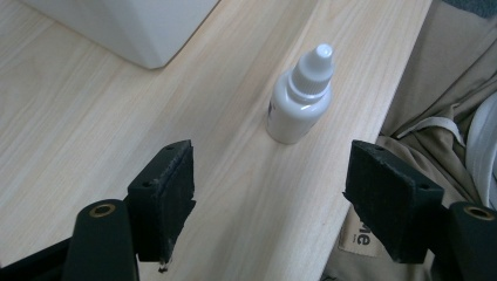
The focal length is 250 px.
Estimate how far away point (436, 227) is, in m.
0.07
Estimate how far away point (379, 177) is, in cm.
8.2
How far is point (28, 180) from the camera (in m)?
0.16
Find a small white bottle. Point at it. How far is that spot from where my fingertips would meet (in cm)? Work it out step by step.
Where the fingertips would meet: at (271, 155), depth: about 11.2 cm
Small white bottle: at (300, 98), depth: about 12.1 cm
Forward = object depth - fingertip depth = 12.1 - 11.2 = 0.9 cm
Right of the fingertips: about 1.5 cm
Down from the fingertips: about -2.6 cm
Straight-line distance = sqrt(forward^2 + right^2 + down^2) = sqrt(0.9^2 + 1.5^2 + (-2.6)^2) = 3.1 cm
